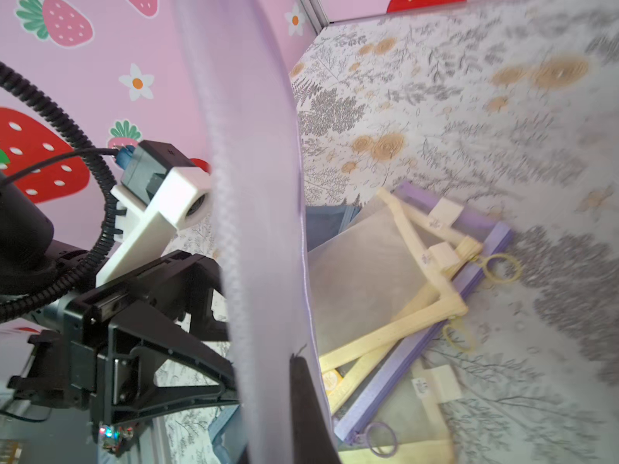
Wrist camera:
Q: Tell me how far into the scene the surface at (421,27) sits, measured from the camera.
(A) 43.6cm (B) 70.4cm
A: (A) 43.6cm
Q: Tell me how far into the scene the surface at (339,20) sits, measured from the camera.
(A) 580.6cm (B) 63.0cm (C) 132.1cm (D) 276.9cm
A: (B) 63.0cm
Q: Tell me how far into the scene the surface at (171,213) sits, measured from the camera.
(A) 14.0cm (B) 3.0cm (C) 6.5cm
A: (A) 14.0cm
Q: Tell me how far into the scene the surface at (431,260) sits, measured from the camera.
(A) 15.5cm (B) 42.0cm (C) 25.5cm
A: (C) 25.5cm
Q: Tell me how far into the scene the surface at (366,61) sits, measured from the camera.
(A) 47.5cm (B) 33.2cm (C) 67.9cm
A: (A) 47.5cm
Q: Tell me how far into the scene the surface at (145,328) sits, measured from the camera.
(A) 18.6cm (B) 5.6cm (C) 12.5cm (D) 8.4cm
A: (C) 12.5cm
